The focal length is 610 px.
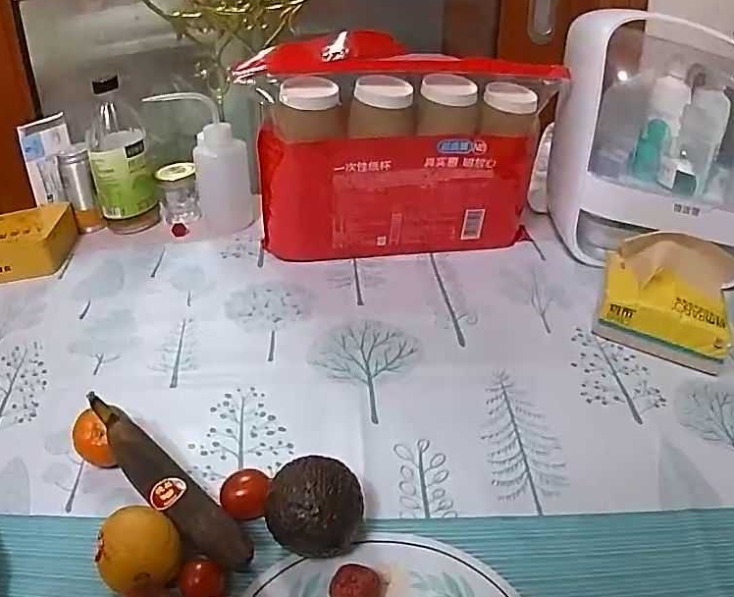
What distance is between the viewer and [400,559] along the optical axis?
35.0 centimetres

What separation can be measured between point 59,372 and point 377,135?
0.36 metres

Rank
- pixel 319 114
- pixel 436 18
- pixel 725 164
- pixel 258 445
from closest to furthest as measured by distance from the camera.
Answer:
pixel 258 445
pixel 319 114
pixel 725 164
pixel 436 18

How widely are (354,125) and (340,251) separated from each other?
5.69 inches

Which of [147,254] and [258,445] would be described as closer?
[258,445]

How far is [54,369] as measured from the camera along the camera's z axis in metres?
0.49

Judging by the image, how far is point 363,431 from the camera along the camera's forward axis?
0.44 m

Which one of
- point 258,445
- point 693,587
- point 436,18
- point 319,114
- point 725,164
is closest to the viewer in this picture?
point 693,587

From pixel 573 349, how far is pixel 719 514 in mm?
203

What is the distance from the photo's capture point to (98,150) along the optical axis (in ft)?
2.13

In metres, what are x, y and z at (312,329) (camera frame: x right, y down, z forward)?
(-0.049, 0.028, 0.542)

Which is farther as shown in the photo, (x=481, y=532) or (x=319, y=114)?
(x=319, y=114)

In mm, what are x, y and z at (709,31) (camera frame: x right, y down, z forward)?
(373, -321, 542)

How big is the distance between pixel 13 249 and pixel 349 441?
466 millimetres

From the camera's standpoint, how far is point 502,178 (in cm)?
61.1

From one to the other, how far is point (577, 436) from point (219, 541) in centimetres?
28.5

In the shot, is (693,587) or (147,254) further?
(147,254)

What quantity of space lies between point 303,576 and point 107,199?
1.732 feet

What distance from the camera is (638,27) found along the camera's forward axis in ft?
1.87

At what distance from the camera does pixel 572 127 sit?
0.60 m

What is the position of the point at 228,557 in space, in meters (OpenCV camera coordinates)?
(-0.080, 0.147, 0.316)

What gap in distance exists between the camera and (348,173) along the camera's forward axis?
0.57 meters

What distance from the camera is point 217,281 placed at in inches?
23.98
